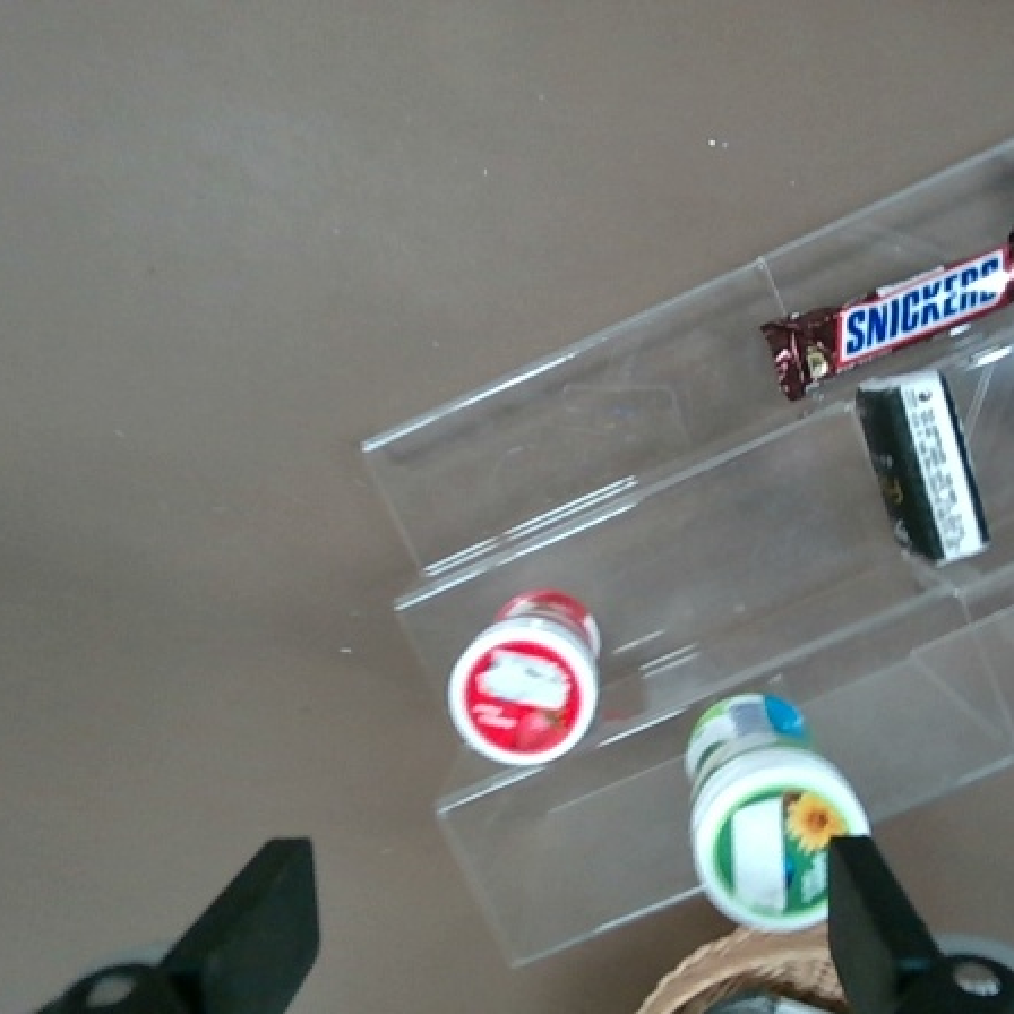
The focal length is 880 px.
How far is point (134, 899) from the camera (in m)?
0.524
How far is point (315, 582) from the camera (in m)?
0.498
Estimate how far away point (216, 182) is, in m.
0.469
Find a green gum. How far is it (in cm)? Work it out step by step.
Pixel: (775, 818)
Endpoints: (690, 817), (864, 806)
Apparent size = sqrt((864 - 690)^2 + (817 - 806)^2) = 174 px
Actual size: about 5.4 cm
Distance = focal length * actual size / apparent size = 880 * 5.4 / 174 = 27.3 cm
